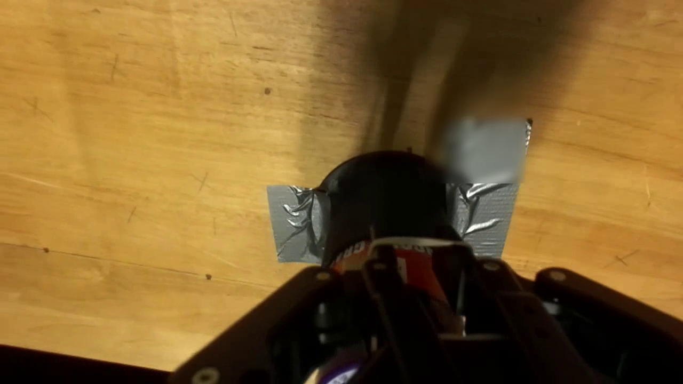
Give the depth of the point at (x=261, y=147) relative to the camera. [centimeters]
Close to 25.1 centimeters.
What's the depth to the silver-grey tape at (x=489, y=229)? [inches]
That's 10.7 inches.
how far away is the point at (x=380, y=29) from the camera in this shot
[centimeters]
Roughly 20.7 centimeters from the viewpoint.
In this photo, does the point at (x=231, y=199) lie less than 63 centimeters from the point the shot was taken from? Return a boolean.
true
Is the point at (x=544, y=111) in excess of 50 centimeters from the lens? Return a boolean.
false
